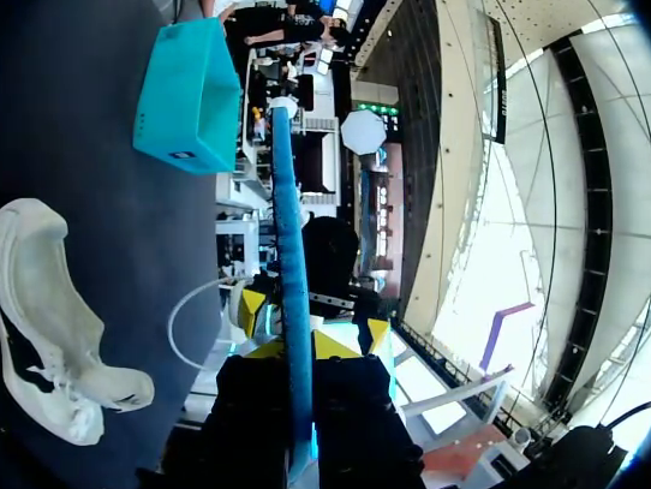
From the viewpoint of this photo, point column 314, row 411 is 0.2 feet away.
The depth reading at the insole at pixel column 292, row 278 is 0.2 feet.
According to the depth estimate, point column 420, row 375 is 11.1 feet from the camera.
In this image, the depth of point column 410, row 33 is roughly 16.6 feet.
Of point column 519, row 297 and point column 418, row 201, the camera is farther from point column 418, row 201.
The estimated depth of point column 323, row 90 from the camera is 20.8 feet.
